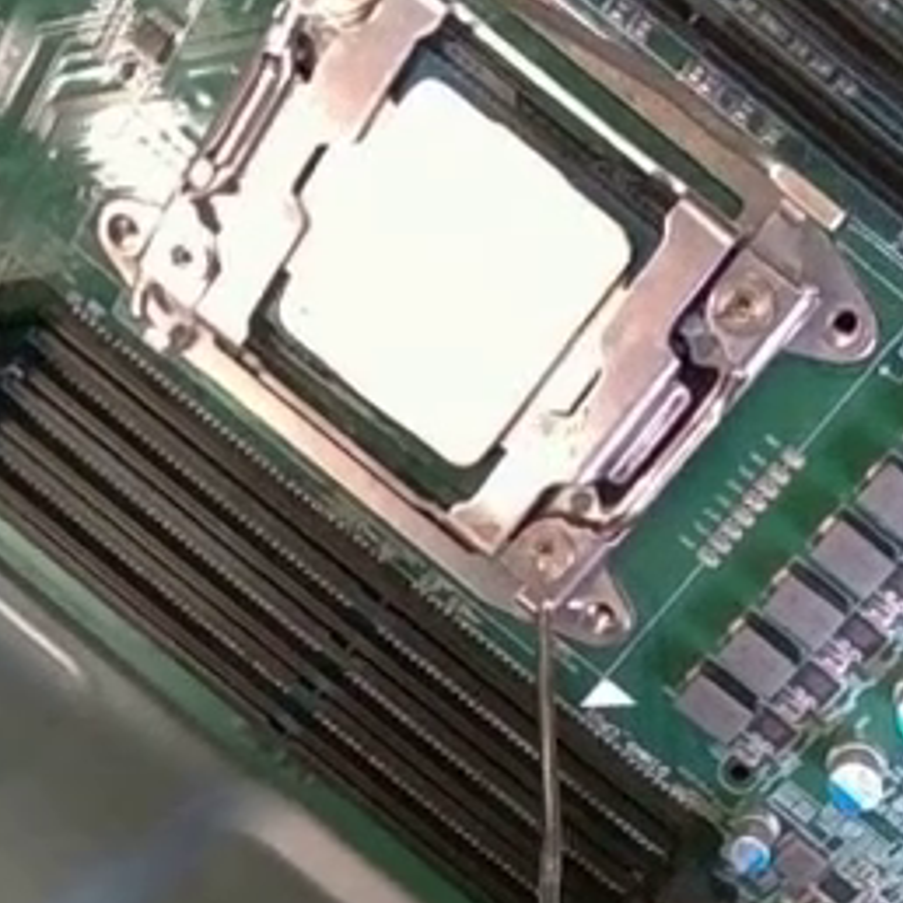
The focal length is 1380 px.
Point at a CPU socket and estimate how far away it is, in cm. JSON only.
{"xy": [463, 250], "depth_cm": 19.4}
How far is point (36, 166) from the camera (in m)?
0.215
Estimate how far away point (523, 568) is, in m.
0.210
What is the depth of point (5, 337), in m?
0.215
